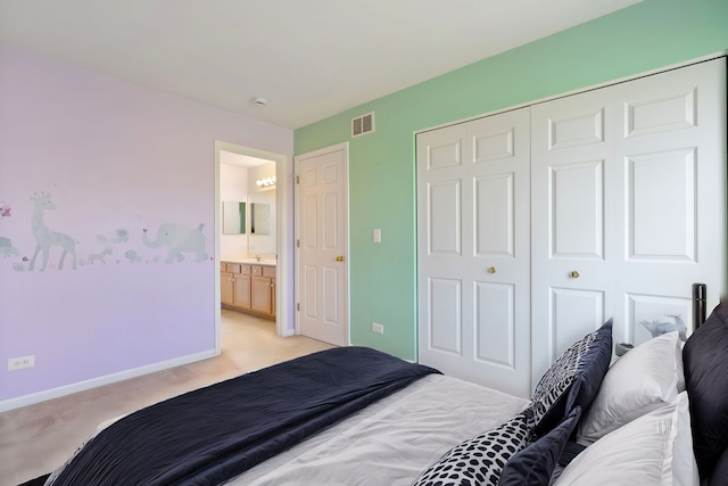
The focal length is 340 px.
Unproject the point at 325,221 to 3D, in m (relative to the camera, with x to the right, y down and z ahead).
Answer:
(-0.43, -0.25, 3.93)

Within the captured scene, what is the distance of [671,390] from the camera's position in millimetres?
900

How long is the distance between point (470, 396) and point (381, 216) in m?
2.19

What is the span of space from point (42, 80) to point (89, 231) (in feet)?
3.78

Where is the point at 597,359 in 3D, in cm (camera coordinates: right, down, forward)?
(80, 40, 119)

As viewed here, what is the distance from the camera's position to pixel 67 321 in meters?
2.68

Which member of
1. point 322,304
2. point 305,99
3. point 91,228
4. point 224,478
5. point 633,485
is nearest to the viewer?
point 633,485

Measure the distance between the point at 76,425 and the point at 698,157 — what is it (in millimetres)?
4035

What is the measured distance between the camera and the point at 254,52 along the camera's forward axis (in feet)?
8.34

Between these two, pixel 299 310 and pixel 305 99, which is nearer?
pixel 305 99

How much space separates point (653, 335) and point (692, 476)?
1659 mm

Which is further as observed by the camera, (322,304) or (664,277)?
(322,304)

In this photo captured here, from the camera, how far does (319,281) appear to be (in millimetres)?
4031

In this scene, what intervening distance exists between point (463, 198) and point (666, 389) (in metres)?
2.03

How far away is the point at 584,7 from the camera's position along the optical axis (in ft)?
6.79

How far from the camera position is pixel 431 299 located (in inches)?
119

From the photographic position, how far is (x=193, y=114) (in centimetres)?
338

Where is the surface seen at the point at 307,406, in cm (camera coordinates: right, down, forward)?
(-20, 58, 123)

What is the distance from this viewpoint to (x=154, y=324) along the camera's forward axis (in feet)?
10.3

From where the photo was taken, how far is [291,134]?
14.0 ft

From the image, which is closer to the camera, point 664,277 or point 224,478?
point 224,478

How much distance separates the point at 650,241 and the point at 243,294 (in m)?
4.80

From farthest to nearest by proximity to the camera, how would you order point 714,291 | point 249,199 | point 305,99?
1. point 249,199
2. point 305,99
3. point 714,291
